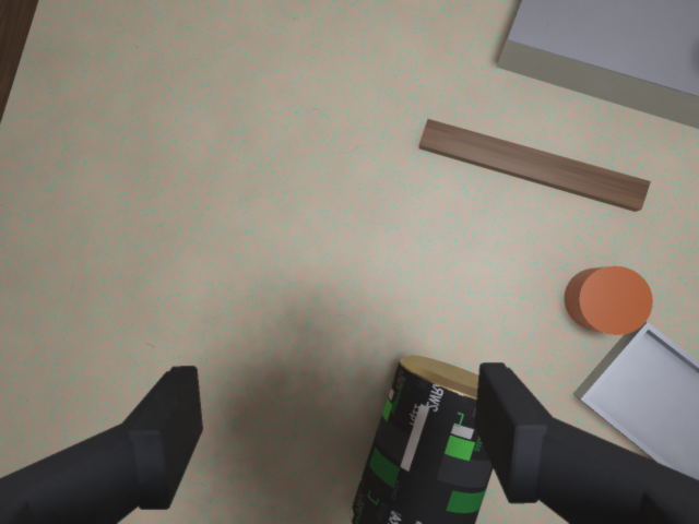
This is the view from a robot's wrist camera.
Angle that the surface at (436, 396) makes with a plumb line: 72°
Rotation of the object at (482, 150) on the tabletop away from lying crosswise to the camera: 19°
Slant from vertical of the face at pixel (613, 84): 0°
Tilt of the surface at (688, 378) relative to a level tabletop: 0°
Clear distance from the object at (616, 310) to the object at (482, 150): 43mm
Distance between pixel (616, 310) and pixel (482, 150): 135mm
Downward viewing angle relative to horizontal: 82°
